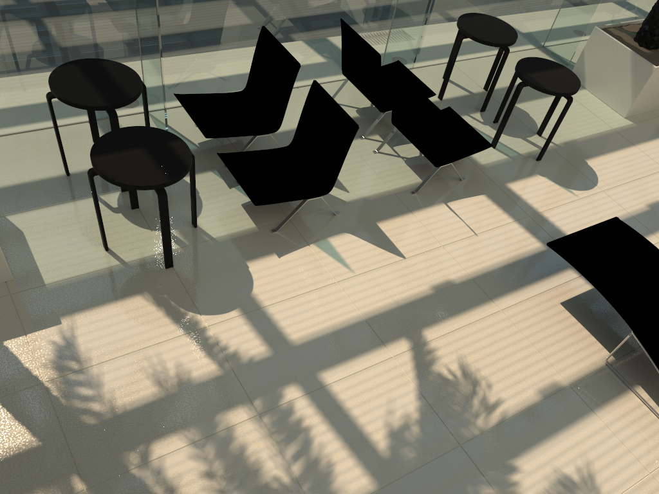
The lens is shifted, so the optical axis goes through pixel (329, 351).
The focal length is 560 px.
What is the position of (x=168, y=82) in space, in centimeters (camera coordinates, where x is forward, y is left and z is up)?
(540, 155, 259)

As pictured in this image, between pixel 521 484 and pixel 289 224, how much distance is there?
2.82 metres

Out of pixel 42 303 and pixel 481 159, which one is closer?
pixel 42 303

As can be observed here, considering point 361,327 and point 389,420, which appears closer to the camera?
point 389,420

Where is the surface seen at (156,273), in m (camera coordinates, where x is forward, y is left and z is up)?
(4.33, 1.33, 0.60)

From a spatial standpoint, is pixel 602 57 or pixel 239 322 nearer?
pixel 239 322

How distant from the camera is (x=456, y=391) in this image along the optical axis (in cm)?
413

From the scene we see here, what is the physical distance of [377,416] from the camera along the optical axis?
153 inches

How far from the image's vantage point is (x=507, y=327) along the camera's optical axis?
4602 mm

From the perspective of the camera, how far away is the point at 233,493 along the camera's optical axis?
11.2 ft

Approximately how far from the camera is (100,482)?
3.33 meters

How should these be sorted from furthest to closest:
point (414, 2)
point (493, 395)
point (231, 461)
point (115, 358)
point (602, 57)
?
point (602, 57), point (414, 2), point (493, 395), point (115, 358), point (231, 461)

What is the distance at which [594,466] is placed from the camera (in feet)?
13.0

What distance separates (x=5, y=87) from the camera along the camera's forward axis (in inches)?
184

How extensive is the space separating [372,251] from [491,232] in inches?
49.3

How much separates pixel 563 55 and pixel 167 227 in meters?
6.48

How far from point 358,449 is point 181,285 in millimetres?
1847

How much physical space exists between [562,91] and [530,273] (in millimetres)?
1981

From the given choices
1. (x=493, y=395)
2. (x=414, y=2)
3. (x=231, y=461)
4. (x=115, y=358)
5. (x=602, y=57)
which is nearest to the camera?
(x=231, y=461)

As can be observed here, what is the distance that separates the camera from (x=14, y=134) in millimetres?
5005

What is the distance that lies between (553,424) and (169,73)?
4646 millimetres

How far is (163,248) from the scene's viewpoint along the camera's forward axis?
13.8 ft

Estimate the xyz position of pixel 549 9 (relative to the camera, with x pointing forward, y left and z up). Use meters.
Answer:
(7.39, -2.89, 4.50)
